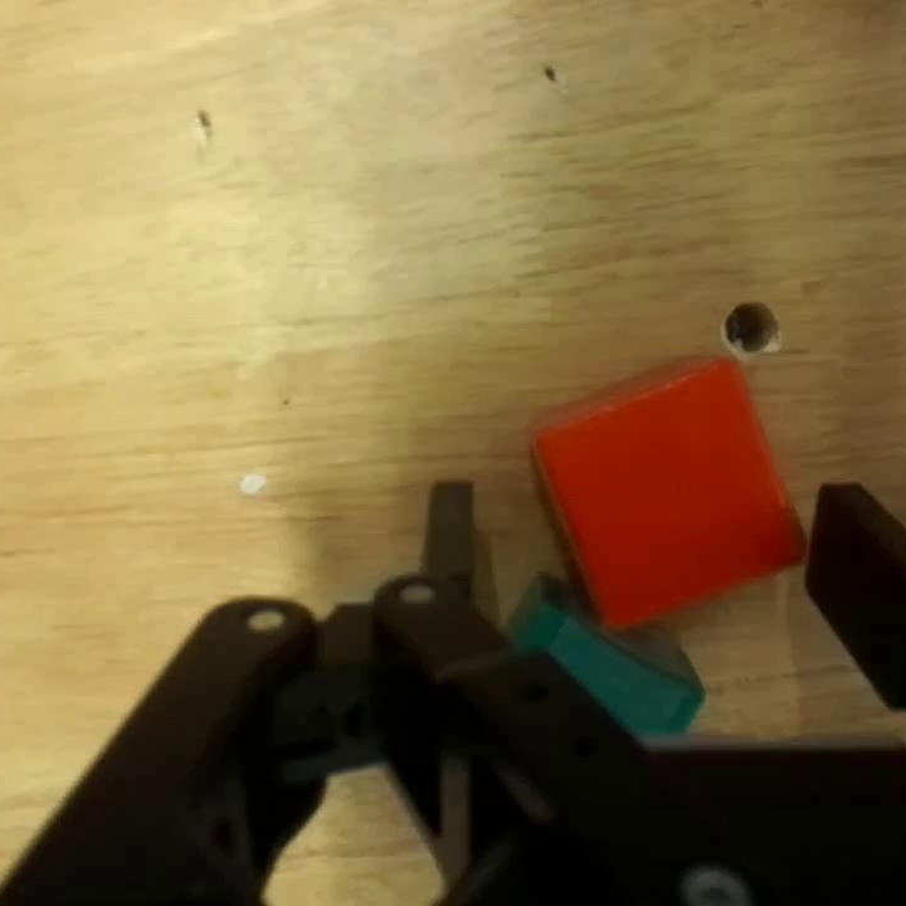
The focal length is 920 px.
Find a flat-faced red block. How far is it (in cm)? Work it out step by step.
Pixel: (670, 501)
Edges: (626, 384), (706, 597)
Apparent span = sqrt((706 - 626)^2 + (597 - 384)^2) = 228 px
Actual span: about 3.7 cm
Depth = focal length * actual span / apparent span = 920 * 3.7 / 228 = 14.9 cm
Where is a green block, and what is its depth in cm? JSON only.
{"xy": [631, 665], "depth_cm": 16.0}
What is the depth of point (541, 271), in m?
0.177
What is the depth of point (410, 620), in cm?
11.5
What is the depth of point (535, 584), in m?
0.180
